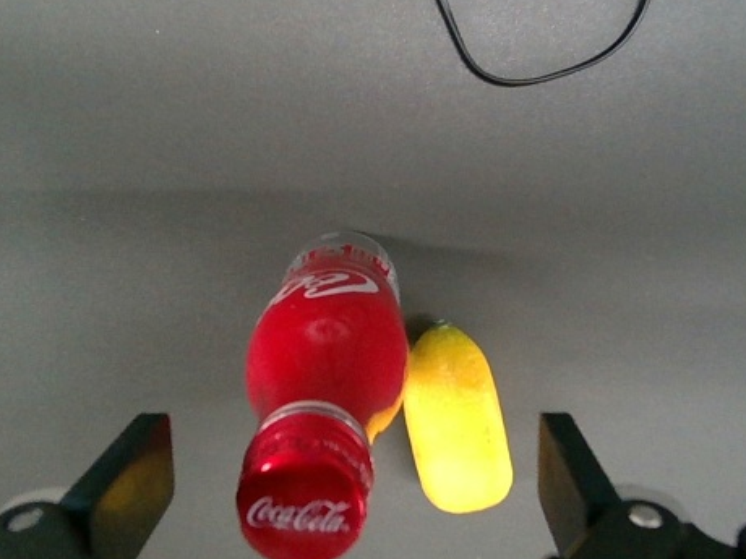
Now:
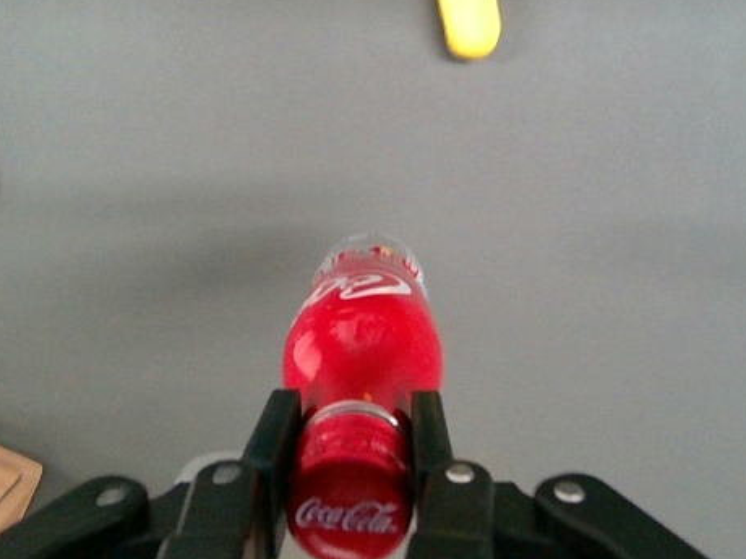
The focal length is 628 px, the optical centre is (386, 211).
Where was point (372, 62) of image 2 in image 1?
hidden
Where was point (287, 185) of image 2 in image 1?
out of view
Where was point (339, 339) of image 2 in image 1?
moved
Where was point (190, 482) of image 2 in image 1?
on the gripper
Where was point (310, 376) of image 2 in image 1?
moved
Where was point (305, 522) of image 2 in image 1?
moved
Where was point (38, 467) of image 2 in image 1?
out of view
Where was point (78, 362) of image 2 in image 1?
out of view
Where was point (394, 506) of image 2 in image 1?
moved
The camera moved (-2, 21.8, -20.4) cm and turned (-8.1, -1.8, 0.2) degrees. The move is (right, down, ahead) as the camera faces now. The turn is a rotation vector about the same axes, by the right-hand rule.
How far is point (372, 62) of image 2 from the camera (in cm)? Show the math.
Same point in image 1: hidden, so can't triangulate
Depth by eye ≈ 53.6 cm
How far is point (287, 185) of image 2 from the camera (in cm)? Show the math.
Same point in image 1: out of view, so can't triangulate
Depth by eye ≈ 56.5 cm
